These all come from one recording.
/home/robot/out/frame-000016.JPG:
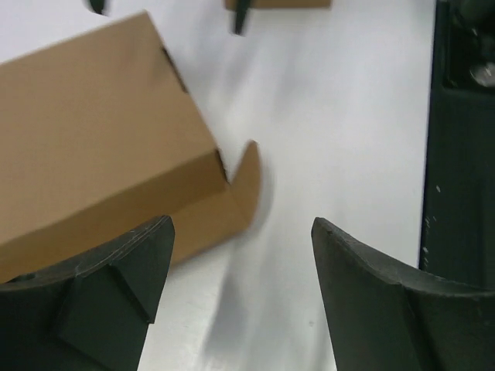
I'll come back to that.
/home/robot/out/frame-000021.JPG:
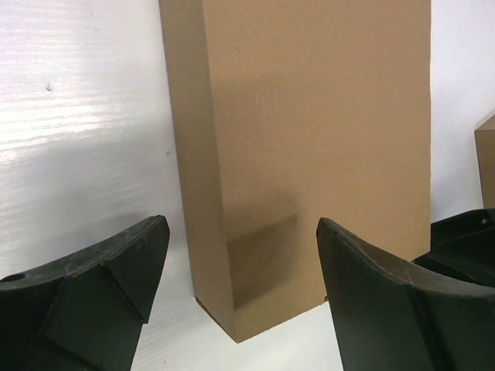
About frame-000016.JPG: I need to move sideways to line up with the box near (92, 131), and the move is 4.8 inches left.
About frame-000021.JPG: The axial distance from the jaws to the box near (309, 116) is 2.2 inches.
